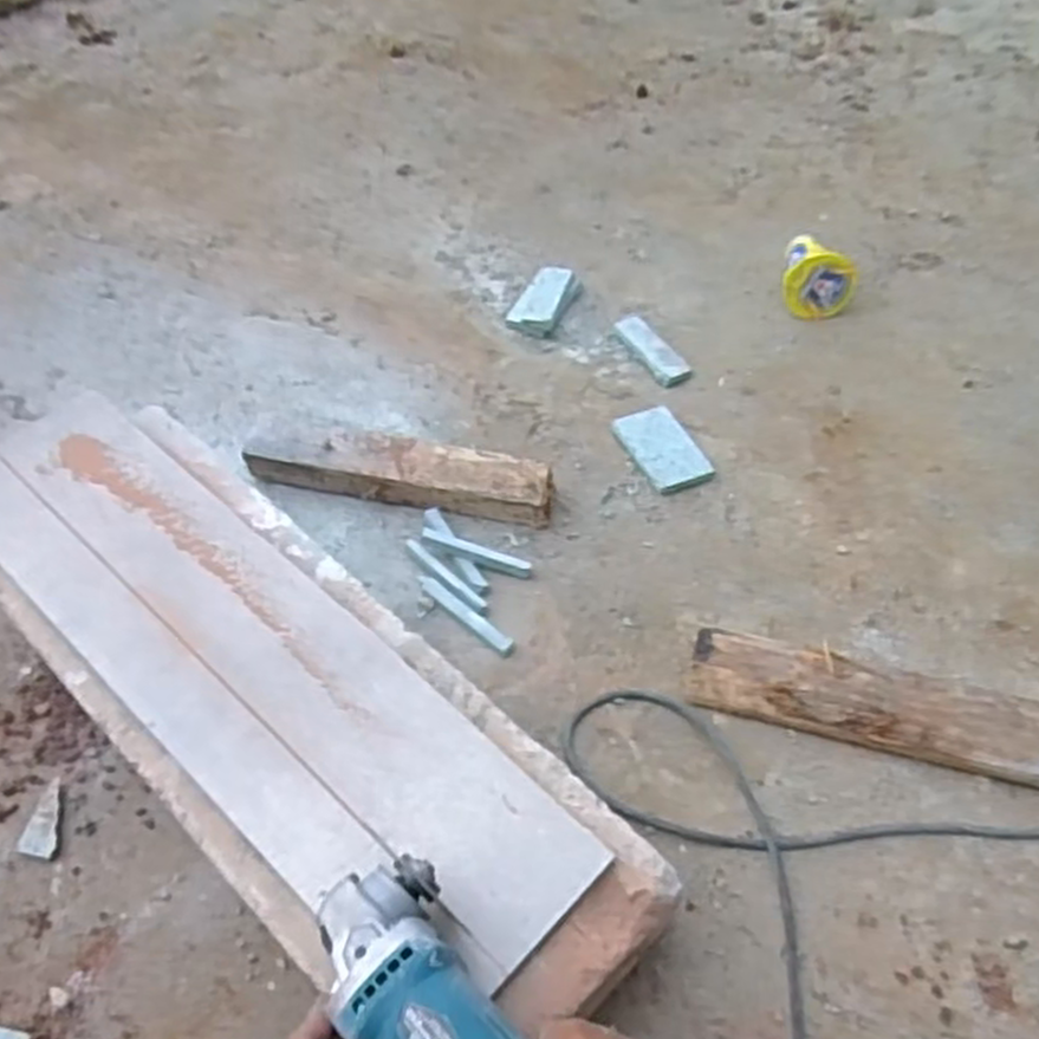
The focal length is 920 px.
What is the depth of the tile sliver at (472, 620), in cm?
78.4
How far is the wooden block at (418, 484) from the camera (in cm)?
85.6
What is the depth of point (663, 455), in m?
0.884
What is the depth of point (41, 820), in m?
0.691
